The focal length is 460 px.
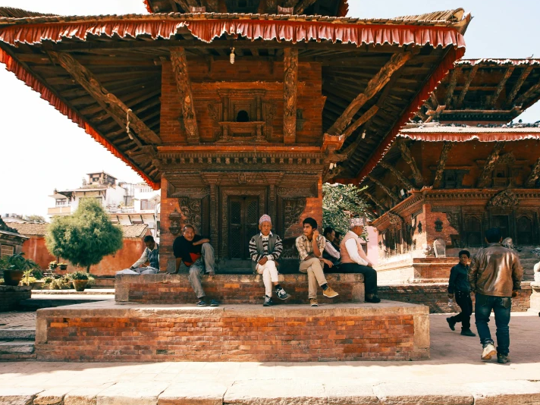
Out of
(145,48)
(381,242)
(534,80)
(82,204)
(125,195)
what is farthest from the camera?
(125,195)

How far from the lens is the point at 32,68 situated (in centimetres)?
903

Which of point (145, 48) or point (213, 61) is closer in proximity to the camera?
point (145, 48)

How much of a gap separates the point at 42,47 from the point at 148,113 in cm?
432

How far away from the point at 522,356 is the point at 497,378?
5.91 ft

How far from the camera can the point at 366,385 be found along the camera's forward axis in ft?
17.7

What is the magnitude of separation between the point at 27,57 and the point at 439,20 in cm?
742

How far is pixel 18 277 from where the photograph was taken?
537 inches

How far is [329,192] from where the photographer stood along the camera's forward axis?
22360 millimetres

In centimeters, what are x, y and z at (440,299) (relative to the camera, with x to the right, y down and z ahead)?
(541, 307, 1460)

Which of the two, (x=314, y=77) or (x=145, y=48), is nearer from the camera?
(x=145, y=48)

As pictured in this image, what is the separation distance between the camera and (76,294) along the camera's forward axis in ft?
64.4

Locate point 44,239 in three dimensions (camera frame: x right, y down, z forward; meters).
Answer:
(-20.86, 3.40, 42.50)

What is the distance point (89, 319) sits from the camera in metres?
7.07

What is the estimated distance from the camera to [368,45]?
27.0 ft

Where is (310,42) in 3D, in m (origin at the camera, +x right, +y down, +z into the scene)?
(0.71, -2.82, 8.09)

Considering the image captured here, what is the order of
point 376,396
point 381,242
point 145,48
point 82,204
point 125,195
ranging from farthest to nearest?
1. point 125,195
2. point 82,204
3. point 381,242
4. point 145,48
5. point 376,396

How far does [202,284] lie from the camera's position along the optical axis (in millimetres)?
7830

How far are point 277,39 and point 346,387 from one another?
5.35 m

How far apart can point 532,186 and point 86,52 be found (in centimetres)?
1838

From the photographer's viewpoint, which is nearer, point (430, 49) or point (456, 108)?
point (430, 49)

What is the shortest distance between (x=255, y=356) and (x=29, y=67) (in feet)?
22.7

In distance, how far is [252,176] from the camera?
9.55m
